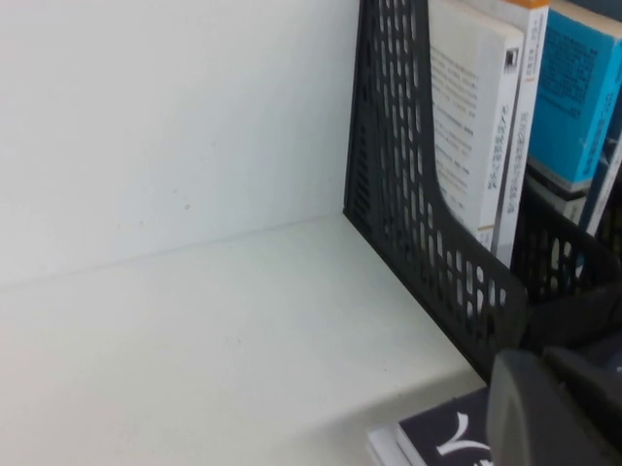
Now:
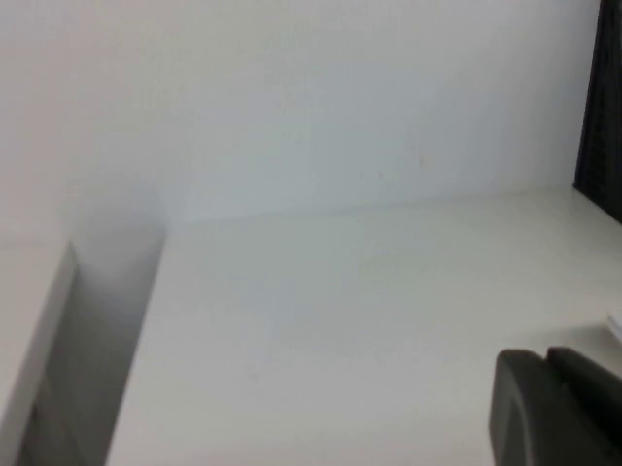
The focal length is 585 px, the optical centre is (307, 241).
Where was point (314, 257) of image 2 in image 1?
[69, 346]
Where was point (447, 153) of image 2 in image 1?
[212, 201]
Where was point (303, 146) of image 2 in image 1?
[41, 211]
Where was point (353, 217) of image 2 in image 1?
[116, 278]
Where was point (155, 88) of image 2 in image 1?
out of view
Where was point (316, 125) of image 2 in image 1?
[53, 189]
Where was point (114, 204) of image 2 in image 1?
out of view
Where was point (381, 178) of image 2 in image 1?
[143, 232]
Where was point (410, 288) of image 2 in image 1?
[180, 378]
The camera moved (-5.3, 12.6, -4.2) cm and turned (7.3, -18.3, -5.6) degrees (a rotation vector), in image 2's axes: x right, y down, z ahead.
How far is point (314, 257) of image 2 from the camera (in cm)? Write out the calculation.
Same point in image 1: (69, 346)
Lens distortion: small
Without the rotation = (69, 346) rotated by (-7.3, 18.3, 5.6) degrees = (252, 400)
Parallax in y = 400 - 257 = 143 px
Pixels from centre = 400 - 241 = 159 px
Depth = (focal length × move down - pixels from centre × move ahead) / parallax = (585 × 12.6 - 159 × (-4.2)) / 143 = (7371 - (-667.8)) / 143 = 8038.8 / 143 = 56.2 cm
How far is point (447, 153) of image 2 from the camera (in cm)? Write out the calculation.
Same point in image 1: (212, 201)
Lens distortion: small
Without the rotation = (212, 201) rotated by (-7.3, 18.3, 5.6) degrees = (401, 276)
Parallax in y = 276 - 153 = 123 px
Pixels from centre = 276 - 241 = 35 px
Depth = (focal length × move down - pixels from centre × move ahead) / parallax = (585 × 12.6 - 35 × (-4.2)) / 123 = (7371 - (-147)) / 123 = 7518 / 123 = 61.1 cm
